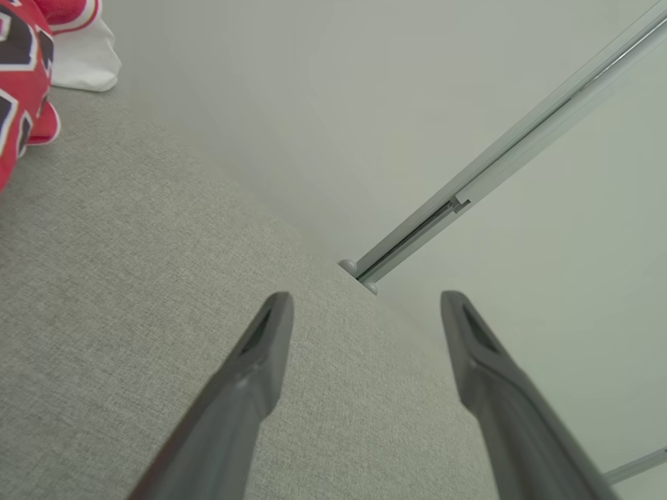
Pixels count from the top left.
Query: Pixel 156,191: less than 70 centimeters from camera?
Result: Yep
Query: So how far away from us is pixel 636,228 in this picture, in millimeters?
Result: Estimated at 675 millimeters.
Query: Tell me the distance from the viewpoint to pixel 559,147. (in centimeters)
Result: The depth is 63.7 centimeters.
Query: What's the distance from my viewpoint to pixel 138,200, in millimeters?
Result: I'd say 286 millimeters.
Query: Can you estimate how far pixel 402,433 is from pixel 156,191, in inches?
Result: Just about 11.0 inches.
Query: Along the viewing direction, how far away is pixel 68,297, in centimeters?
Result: Roughly 20.0 centimeters from the viewpoint.
